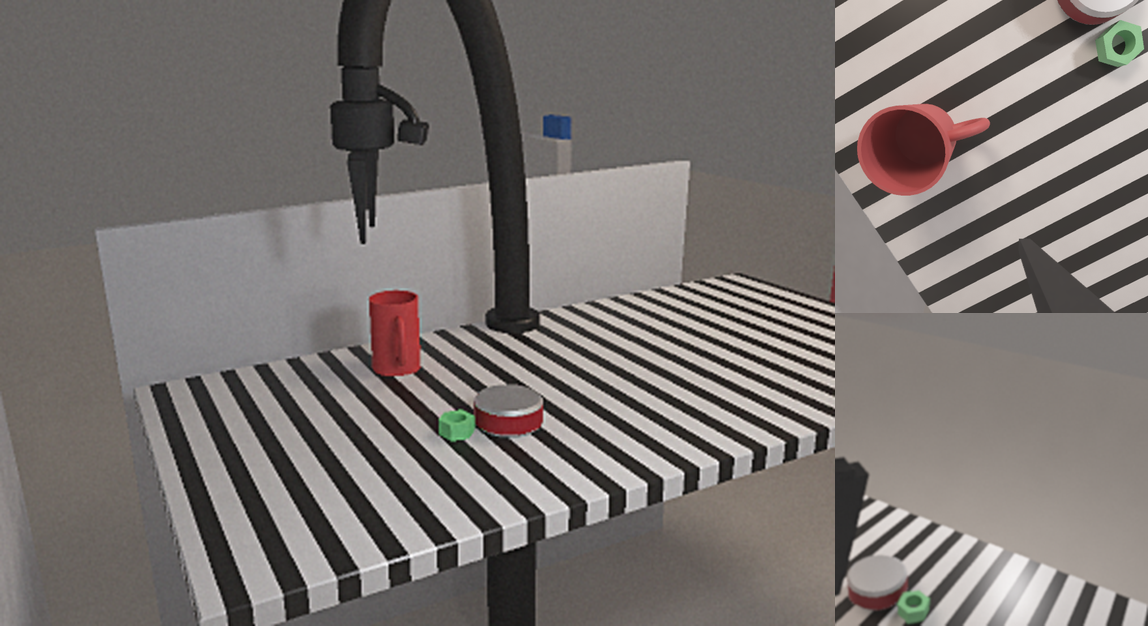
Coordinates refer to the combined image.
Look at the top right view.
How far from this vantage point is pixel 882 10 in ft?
0.983

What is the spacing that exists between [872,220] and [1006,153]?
0.179 metres

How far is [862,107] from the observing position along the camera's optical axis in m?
0.317

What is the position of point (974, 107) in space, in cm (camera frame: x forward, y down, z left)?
(32.5, -5.4, 2.0)

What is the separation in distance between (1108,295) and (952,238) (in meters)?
0.213

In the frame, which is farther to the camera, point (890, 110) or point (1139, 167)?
point (1139, 167)

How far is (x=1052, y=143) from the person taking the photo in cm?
33.8

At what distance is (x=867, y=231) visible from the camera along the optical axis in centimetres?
64.2

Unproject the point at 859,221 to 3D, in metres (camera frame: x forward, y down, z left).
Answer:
(0.633, 0.144, 0.293)

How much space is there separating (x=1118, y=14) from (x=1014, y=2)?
103mm

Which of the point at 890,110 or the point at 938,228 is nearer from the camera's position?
the point at 890,110

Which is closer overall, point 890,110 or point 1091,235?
point 890,110

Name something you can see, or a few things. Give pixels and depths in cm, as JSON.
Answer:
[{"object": "nut", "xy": [1130, 39], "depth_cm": 31.2}, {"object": "mug", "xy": [910, 146], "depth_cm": 32.4}]

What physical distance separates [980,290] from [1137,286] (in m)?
0.201

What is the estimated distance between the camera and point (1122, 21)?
0.298 m

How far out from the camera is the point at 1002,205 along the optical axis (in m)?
0.349

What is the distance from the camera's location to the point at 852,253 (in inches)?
21.93

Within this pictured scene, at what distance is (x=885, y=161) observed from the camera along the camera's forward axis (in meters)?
0.266
